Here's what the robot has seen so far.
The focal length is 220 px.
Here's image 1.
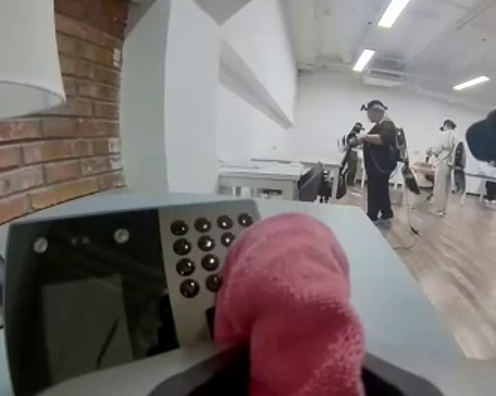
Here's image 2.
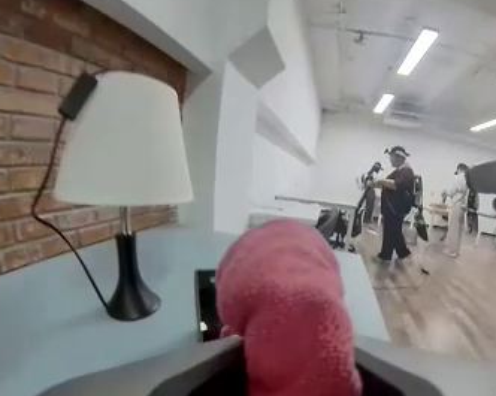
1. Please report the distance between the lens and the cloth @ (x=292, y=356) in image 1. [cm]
5.8
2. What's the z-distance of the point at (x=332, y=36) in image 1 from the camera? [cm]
349.3
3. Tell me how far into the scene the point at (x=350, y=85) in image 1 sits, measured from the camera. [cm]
415.1
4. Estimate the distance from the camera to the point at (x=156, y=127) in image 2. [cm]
28.6
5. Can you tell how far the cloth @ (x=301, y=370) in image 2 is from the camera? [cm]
5.8
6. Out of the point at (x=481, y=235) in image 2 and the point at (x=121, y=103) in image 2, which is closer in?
point at (x=121, y=103) in image 2
